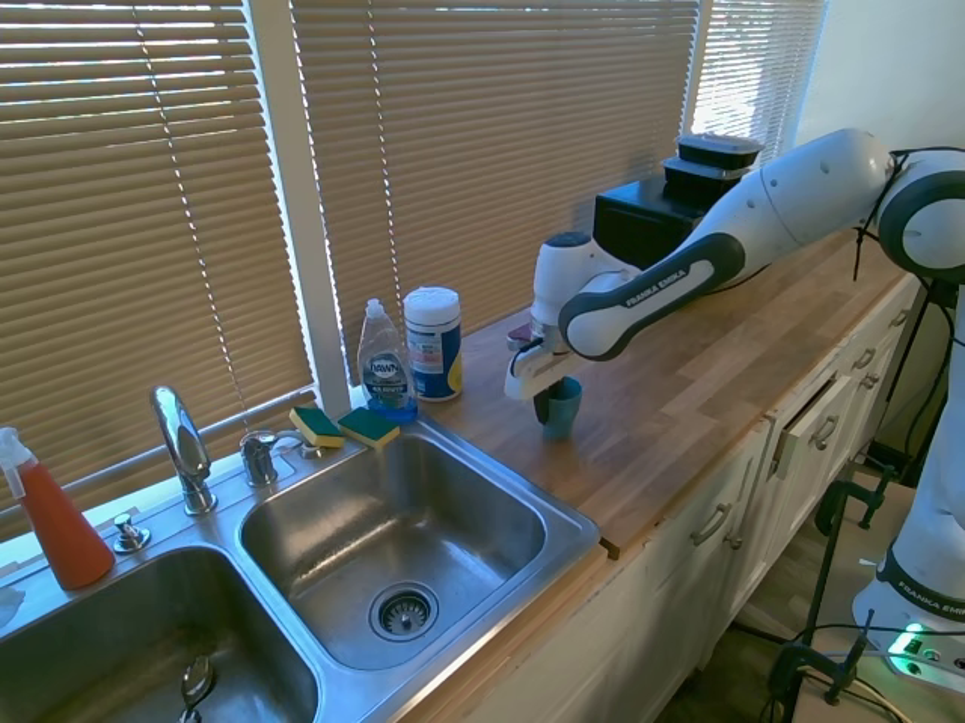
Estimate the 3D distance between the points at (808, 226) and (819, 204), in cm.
2.8
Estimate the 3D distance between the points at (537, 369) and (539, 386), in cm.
3.4
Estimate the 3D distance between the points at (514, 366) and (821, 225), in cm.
44.6
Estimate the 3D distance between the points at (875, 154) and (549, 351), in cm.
49.1
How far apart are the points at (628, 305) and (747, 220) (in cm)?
16.7
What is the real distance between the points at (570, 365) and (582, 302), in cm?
23.8
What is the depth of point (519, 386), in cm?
94.6
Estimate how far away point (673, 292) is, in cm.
74.4
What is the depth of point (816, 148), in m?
0.666
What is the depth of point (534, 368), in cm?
94.5
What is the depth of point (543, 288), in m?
0.904
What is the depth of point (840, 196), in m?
0.653
